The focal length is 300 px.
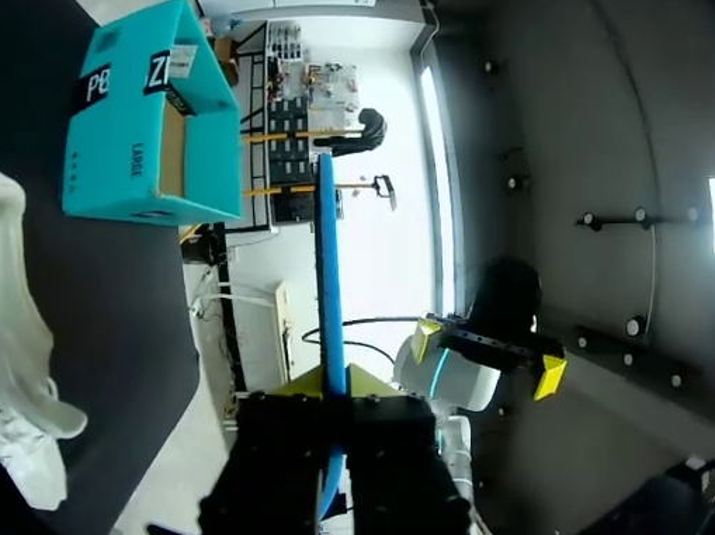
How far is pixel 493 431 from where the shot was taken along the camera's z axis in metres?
3.376

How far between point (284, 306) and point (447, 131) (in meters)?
2.541

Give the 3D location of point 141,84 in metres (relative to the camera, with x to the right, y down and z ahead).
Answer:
(-0.236, -0.203, 0.214)

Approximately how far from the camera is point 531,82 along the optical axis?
232.2 centimetres

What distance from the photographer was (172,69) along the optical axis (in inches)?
14.22

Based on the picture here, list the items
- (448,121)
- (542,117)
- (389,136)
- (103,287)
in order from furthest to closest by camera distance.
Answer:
(389,136) → (448,121) → (542,117) → (103,287)

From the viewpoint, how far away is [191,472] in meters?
1.538

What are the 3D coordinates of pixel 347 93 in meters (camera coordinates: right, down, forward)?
(-0.086, -2.047, 3.056)

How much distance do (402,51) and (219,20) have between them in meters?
2.374

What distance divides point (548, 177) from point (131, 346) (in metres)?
3.340

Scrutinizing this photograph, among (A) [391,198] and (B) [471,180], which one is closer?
(A) [391,198]

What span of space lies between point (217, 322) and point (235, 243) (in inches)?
33.90

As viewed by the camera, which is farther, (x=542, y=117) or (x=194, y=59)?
(x=542, y=117)

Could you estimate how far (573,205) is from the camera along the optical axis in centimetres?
223.0

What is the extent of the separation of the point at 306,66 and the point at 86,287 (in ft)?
11.574

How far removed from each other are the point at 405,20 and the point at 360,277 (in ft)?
10.001

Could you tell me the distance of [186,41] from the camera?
0.302m

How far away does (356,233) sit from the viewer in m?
3.179

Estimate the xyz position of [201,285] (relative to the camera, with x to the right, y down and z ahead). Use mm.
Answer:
(-1446, 178, 2484)

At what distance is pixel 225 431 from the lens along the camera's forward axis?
2455 mm

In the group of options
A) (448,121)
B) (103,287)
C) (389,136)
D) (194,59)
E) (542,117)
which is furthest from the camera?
(389,136)

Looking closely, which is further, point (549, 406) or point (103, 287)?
point (549, 406)

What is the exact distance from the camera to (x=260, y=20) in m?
2.099
